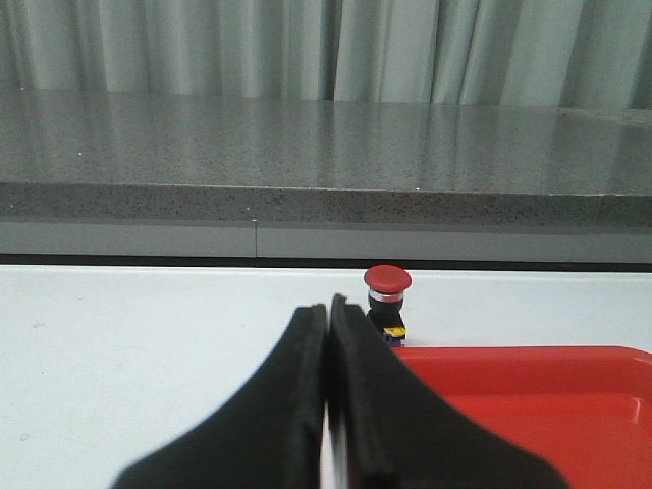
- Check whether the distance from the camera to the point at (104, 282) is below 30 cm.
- nope
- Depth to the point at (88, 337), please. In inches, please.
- 17.5 in, roughly.
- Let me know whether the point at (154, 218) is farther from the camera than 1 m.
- nope
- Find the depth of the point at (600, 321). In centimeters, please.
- 49.0 cm from the camera.
